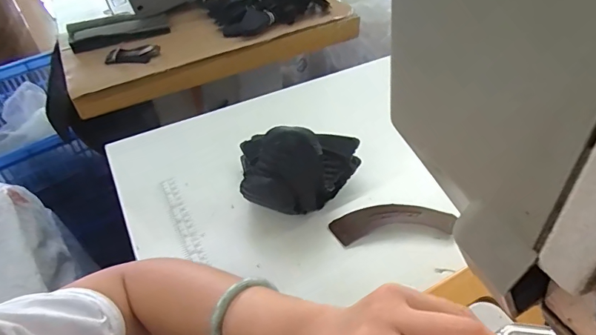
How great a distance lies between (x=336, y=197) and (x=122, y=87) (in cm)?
41.4

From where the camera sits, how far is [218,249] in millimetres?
476

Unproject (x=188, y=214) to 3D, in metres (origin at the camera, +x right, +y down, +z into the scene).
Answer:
(-0.131, 0.057, 0.506)

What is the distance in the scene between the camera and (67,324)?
11.52 inches

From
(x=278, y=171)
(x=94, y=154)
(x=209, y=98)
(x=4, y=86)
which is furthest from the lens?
(x=4, y=86)

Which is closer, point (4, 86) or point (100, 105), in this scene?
point (100, 105)

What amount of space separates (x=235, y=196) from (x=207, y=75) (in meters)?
0.324

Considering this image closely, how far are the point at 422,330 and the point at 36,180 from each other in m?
0.980

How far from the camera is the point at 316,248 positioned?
468 millimetres

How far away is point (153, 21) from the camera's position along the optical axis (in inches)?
31.74

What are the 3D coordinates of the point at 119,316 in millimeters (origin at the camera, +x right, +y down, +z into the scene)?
(-141, 118, 332)

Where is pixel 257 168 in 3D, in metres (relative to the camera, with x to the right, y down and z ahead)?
(-0.043, 0.001, 0.444)

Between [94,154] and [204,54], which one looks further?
[94,154]

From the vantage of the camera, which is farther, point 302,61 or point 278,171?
point 302,61

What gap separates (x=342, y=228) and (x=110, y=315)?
253mm

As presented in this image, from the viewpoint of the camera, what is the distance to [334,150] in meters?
0.505

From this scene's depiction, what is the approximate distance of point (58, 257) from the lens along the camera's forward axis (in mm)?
590

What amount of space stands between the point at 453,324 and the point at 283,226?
0.317 m

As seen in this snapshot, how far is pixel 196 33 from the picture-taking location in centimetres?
77.0

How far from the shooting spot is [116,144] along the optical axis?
602 mm

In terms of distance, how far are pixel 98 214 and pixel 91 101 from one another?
0.410 meters

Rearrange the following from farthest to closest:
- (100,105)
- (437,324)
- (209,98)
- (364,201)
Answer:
(209,98) > (100,105) > (364,201) > (437,324)

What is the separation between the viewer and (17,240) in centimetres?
48.3
